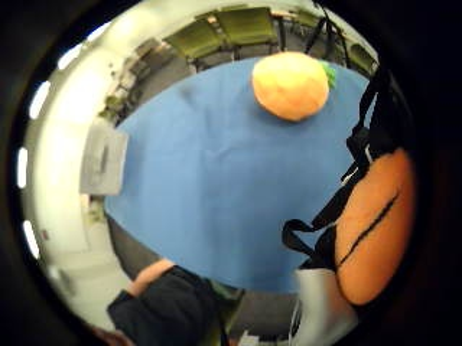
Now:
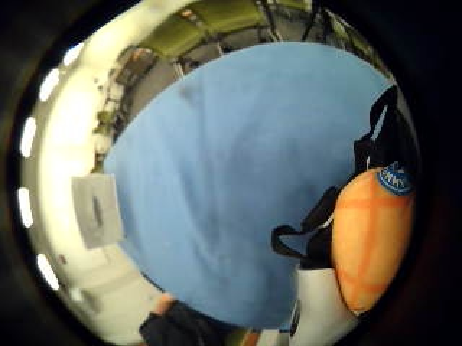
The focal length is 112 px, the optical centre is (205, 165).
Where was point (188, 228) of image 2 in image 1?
[199, 143]
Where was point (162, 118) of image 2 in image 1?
[191, 86]
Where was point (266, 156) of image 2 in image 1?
[251, 96]
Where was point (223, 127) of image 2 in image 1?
[230, 87]
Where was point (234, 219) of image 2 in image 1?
[233, 127]
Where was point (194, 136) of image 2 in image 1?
[213, 92]
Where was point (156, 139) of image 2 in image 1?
[184, 96]
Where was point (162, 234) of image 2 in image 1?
[172, 160]
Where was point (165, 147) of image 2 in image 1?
[191, 99]
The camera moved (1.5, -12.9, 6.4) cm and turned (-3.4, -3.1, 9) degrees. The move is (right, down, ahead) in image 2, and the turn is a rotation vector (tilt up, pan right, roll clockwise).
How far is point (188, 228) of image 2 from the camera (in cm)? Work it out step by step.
Match in image 1: (199, 143)
Lens distortion: too large to triangulate
Estimated depth: about 12.9 cm
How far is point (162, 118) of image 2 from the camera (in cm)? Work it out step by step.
Match in image 1: (191, 86)
Lens distortion: too large to triangulate
Estimated depth: about 16.5 cm
